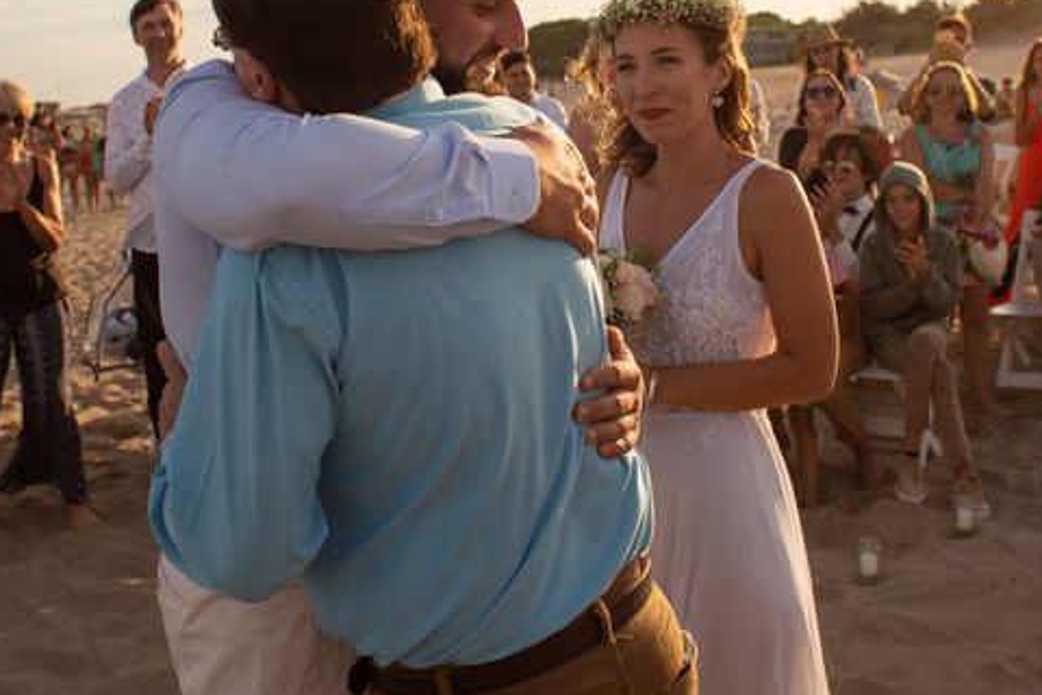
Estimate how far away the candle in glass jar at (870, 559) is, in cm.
510.2
